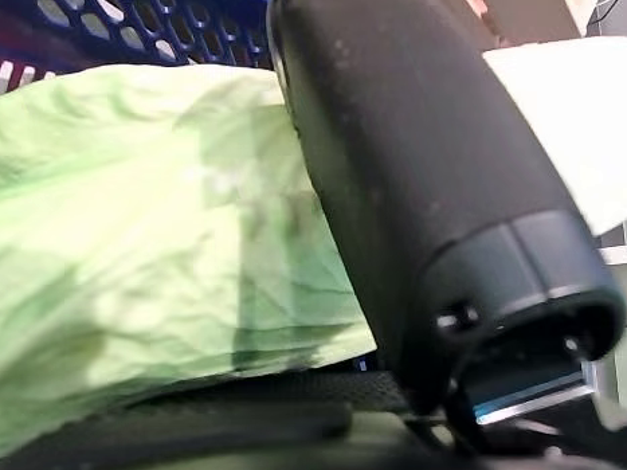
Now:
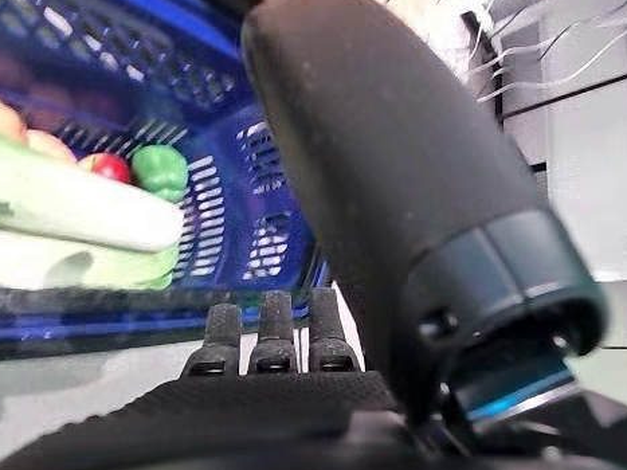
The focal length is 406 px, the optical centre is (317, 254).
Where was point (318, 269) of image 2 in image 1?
hidden
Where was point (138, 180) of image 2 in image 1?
hidden
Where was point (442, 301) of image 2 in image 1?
on the gripper
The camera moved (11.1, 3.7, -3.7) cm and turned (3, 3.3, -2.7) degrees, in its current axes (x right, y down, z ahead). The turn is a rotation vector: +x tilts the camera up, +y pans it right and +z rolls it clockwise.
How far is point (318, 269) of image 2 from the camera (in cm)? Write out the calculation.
Match in image 1: hidden, so can't triangulate
Depth ≈ 44.9 cm
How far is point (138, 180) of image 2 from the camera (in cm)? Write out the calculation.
Match in image 1: hidden, so can't triangulate
Depth ≈ 51.9 cm
